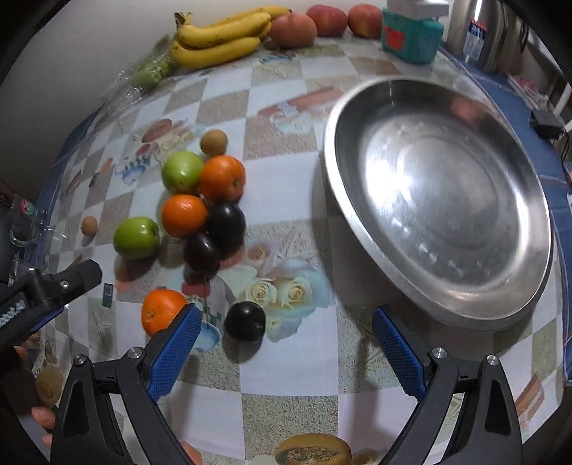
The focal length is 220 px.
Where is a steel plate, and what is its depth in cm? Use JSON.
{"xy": [439, 189], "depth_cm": 14.5}
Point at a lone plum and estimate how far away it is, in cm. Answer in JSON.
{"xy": [245, 321], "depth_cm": 12.5}
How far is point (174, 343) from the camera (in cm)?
7.8
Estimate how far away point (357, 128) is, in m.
0.157
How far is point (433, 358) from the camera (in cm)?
6.2
